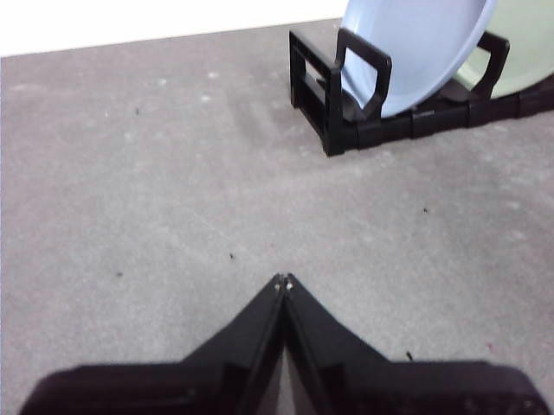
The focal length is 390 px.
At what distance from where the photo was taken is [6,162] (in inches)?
14.36

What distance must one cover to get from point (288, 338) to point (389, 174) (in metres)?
0.245

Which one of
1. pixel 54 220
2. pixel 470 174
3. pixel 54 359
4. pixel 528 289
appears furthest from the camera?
pixel 470 174

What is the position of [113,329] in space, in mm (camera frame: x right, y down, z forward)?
(-96, 69, 224)

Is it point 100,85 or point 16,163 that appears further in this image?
point 100,85

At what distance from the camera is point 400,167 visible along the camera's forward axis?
336mm

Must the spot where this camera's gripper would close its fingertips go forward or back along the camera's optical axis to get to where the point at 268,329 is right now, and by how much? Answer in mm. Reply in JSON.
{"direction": "back", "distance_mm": 38}

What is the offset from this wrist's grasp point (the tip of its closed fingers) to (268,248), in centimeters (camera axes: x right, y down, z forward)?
(-1.0, 0.1, 13.5)

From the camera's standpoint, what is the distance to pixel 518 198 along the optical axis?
29.6 centimetres

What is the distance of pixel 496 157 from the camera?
339 mm

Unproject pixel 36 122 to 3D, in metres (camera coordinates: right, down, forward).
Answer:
(-0.267, -0.093, 0.428)

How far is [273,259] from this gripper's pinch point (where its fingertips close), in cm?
12.7

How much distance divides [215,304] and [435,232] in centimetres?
15.6

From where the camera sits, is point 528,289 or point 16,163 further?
point 16,163

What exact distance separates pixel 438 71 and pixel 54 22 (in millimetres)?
584

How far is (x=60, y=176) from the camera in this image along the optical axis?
344mm

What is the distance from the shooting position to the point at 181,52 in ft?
1.924

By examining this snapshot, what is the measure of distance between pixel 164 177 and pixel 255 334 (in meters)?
0.271

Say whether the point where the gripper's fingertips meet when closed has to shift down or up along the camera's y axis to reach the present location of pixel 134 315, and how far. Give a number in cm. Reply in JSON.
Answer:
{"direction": "down", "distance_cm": 3.6}

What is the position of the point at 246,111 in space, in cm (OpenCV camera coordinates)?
(-4.1, -10.5, 42.8)

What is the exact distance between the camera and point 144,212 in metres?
0.302

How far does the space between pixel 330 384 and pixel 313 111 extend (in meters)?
0.342

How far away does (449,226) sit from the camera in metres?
0.276

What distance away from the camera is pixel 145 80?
0.507 m

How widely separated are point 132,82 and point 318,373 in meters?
0.510

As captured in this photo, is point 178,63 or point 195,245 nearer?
point 195,245

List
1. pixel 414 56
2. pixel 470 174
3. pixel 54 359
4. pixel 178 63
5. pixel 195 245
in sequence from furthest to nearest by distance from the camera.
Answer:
pixel 178 63 → pixel 414 56 → pixel 470 174 → pixel 195 245 → pixel 54 359
